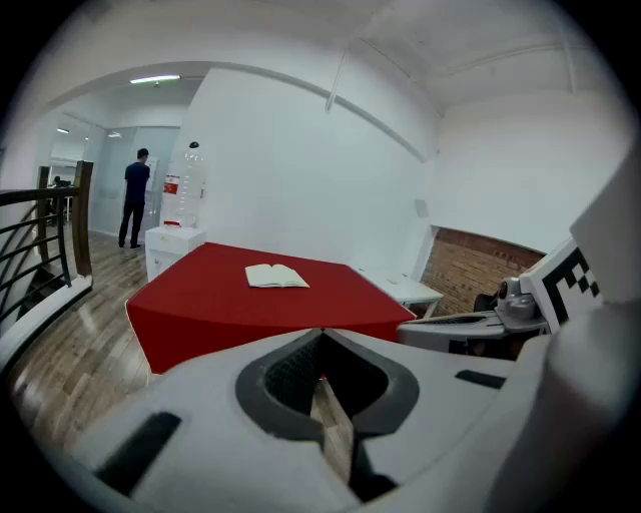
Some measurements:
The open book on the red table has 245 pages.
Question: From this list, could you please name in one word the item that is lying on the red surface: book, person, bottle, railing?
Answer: Book

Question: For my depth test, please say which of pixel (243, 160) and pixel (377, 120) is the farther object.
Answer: pixel (377, 120)

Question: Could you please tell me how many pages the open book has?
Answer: The open book has 245 pages.

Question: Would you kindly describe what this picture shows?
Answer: A wide-angle view of a white-walled room shows an open book on a table with a red cover, a large clear bottle on a white cabinet, a person standing in the background, and parts of robotic equipment in the foreground.

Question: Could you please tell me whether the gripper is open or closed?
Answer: I can't tell for certain, because the gripper's fingers aren't clearly visible in the photo.

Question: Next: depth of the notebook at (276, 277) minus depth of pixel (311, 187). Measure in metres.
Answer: around -0.394 m

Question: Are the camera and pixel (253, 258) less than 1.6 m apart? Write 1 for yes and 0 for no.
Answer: 1

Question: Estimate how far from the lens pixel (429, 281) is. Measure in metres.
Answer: around 1.594 m

